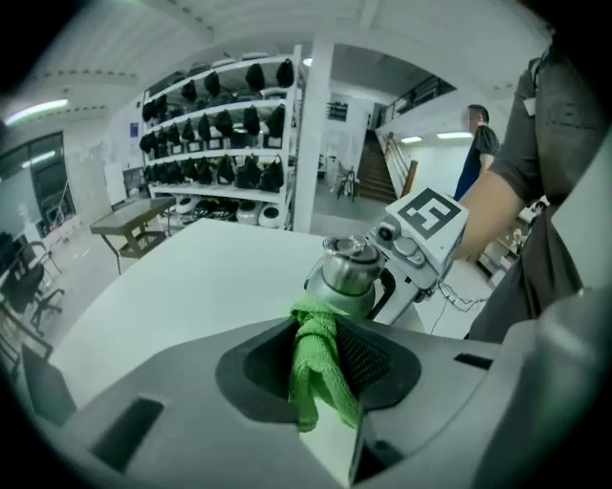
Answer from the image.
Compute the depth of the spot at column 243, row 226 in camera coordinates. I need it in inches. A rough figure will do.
The spot at column 243, row 226 sits about 16 inches away.
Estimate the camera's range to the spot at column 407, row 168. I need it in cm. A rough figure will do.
Its depth is about 330 centimetres.
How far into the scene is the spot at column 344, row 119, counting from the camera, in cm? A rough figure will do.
526 centimetres or so.
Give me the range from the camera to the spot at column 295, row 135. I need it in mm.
Depth: 1462 millimetres.
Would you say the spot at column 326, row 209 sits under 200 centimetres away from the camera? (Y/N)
N
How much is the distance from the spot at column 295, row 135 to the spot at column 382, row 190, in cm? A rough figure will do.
Best guess: 320 centimetres.
